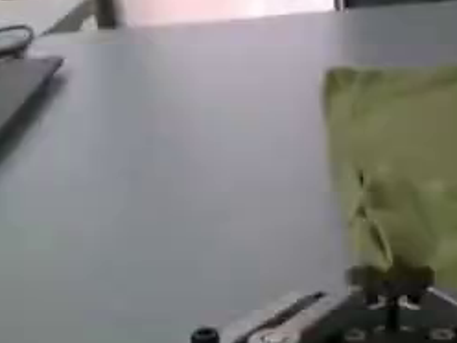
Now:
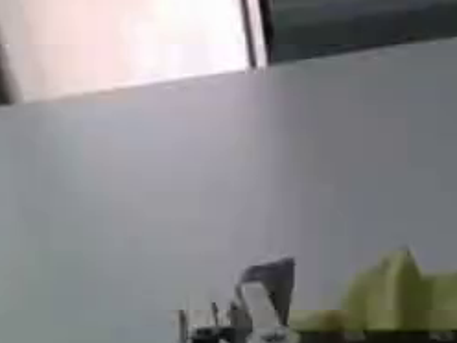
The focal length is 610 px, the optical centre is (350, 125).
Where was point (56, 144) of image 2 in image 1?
[137, 62]
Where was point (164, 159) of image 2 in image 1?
[219, 79]
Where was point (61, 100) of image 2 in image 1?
[148, 28]
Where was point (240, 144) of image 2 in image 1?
[283, 72]
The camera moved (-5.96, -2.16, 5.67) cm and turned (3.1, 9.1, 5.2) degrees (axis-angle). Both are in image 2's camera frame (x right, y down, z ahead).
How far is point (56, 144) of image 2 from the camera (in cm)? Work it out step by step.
Match in image 1: (137, 62)
Lens distortion: small
Without the rotation = (137, 62) rotated by (-3.1, -9.1, -5.2) degrees = (18, 117)
Disparity in x = 18 - 56 = -38 px
Pixels from centre = 18 - 350 = -332 px
Depth = (focal length · move right - pixels from centre · move ahead) / disparity = (610 · (-5.96) - (-332) · 5.67) / (-38) = (-3635.6 - (-1882.44)) / (-38) = -1753.16 / (-38) = 46.1 cm
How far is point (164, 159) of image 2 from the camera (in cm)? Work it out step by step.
Match in image 1: (219, 79)
Lens distortion: small
Without the rotation = (219, 79) rotated by (-3.1, -9.1, -5.2) degrees = (111, 128)
Disparity in x = 111 - 164 = -53 px
Pixels from centre = 111 - 350 = -239 px
Depth = (focal length · move right - pixels from centre · move ahead) / disparity = (610 · (-5.96) - (-239) · 5.67) / (-53) = (-3635.6 - (-1355.13)) / (-53) = -2280.47 / (-53) = 43.0 cm
